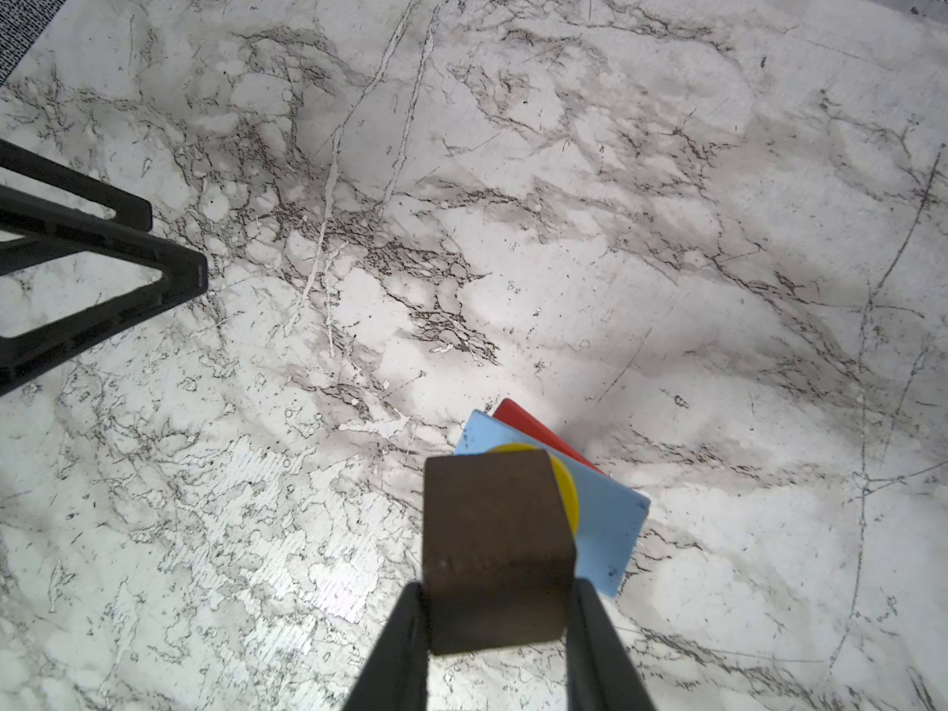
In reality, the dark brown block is 3.0 centimetres wide.
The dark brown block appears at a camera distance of 8.6 centimetres.
